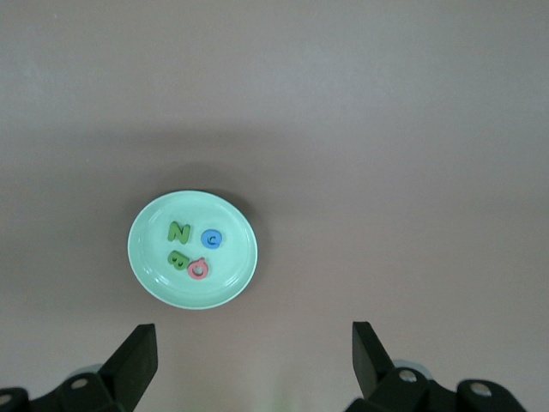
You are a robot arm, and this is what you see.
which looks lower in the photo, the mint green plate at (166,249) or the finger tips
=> The finger tips
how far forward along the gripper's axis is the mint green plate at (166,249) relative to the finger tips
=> About 36.4 cm
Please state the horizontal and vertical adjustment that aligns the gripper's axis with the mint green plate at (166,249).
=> 16.1 cm left, then 4.9 cm down
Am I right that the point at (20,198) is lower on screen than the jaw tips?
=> No
